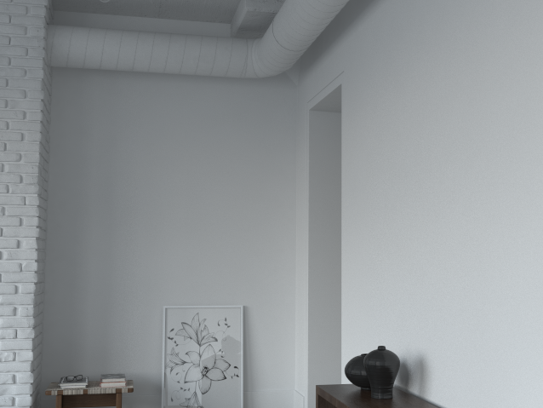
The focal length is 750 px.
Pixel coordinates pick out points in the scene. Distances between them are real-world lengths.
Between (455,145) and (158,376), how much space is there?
3631 mm

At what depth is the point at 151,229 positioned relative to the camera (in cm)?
610

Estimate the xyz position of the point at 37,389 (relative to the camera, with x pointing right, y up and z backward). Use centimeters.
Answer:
(-171, -136, -563)

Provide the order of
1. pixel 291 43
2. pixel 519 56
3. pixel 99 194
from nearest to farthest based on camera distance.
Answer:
pixel 519 56
pixel 291 43
pixel 99 194

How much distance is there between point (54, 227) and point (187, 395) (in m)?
1.67

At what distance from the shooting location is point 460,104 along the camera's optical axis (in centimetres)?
321

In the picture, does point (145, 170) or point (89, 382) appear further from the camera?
point (145, 170)

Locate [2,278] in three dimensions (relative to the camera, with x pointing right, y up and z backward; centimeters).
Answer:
(-185, -52, -530)

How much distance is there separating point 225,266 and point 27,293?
158 cm

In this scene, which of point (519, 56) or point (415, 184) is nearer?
point (519, 56)

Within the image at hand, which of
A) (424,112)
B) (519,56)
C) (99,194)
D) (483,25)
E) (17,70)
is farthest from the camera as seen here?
(99,194)

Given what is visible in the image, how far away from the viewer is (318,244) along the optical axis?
593cm

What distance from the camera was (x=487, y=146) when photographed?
2.95 m

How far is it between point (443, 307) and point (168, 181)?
3.30m

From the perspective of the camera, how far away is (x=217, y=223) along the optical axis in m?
6.20

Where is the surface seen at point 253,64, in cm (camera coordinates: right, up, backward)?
(-14, 109, -586)

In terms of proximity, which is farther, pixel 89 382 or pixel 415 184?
pixel 89 382

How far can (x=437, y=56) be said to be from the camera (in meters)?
3.46

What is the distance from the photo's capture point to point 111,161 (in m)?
6.08

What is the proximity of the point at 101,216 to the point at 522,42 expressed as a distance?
408cm

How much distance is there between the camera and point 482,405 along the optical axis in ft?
9.69

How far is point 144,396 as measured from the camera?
5.98 m

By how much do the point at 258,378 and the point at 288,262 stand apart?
3.18 feet
